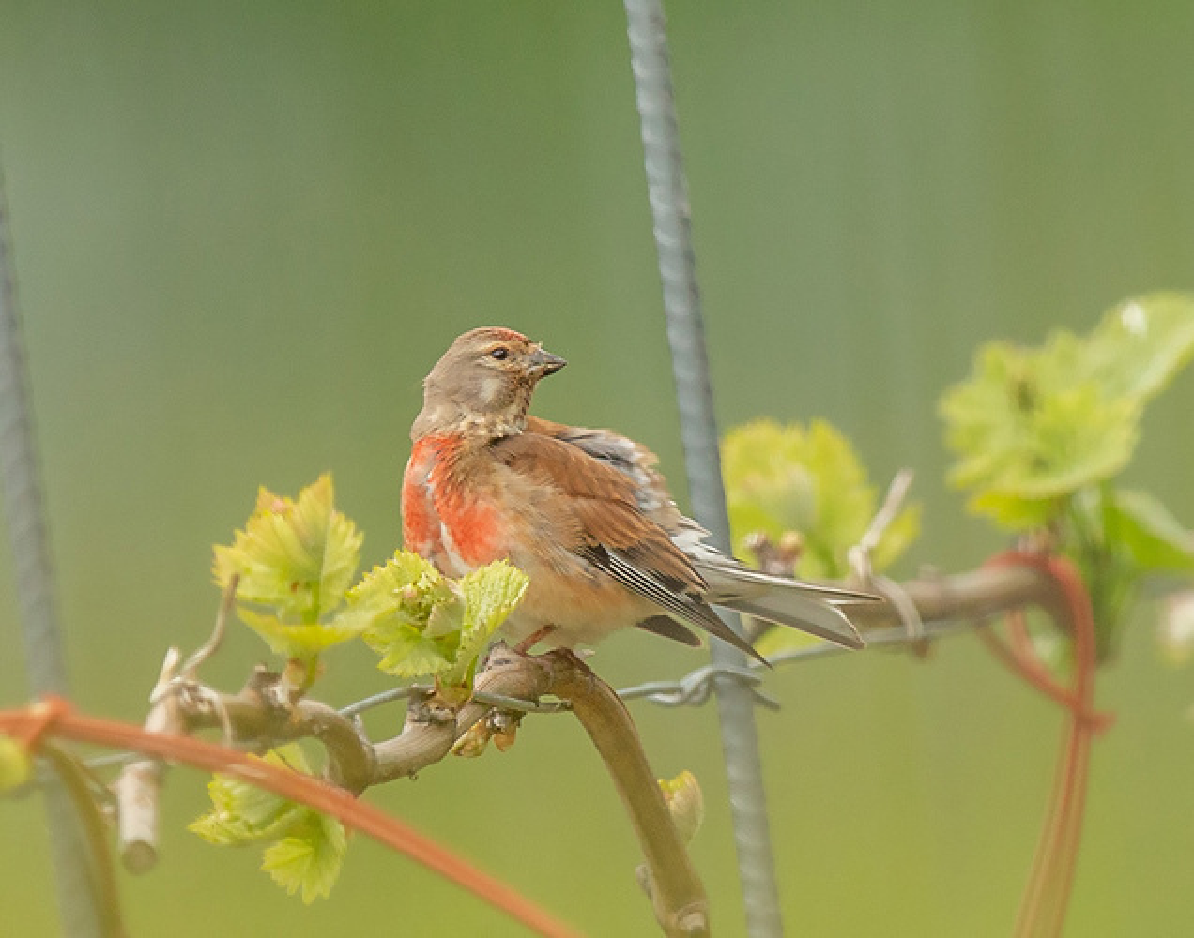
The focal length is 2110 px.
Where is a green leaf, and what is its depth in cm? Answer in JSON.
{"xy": [806, 494], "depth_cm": 58.1}
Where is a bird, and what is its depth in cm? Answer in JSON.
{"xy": [575, 514], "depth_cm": 51.2}
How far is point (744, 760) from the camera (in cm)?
48.1
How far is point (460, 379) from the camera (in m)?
0.51
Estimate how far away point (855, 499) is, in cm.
58.6
